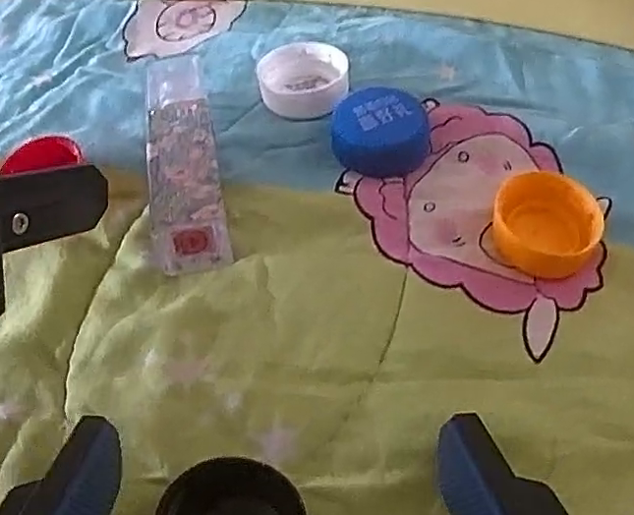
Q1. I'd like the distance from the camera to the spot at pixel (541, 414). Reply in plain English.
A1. I'd say 13.0 centimeters.

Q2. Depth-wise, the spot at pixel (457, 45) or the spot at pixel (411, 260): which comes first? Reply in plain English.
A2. The spot at pixel (411, 260) is the nearer one.

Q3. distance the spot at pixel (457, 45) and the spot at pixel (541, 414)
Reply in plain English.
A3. They're about 14.1 centimeters apart.

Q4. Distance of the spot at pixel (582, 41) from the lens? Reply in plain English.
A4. The spot at pixel (582, 41) sits about 22.4 centimeters away.

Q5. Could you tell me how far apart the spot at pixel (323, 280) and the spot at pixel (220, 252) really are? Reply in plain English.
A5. 2.8 centimeters

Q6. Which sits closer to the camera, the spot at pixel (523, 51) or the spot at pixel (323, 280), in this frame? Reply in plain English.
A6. Looks like the spot at pixel (323, 280).

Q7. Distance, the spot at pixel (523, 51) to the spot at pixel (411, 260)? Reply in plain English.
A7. They're about 11.4 centimeters apart.

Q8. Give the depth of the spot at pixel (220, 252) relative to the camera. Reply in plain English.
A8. It's about 15.9 centimeters away.

